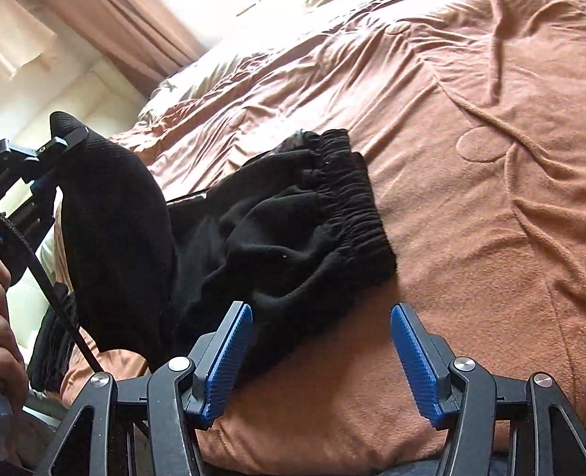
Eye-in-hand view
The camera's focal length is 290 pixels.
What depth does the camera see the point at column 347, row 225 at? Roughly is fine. about 0.23 meters
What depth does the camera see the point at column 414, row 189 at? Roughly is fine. about 0.26 meters
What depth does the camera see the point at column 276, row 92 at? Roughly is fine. about 0.55 meters
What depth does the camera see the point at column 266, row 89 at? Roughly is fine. about 0.58 meters
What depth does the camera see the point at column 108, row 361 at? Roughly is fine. about 0.45 meters
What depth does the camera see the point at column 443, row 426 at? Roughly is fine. about 0.06 meters
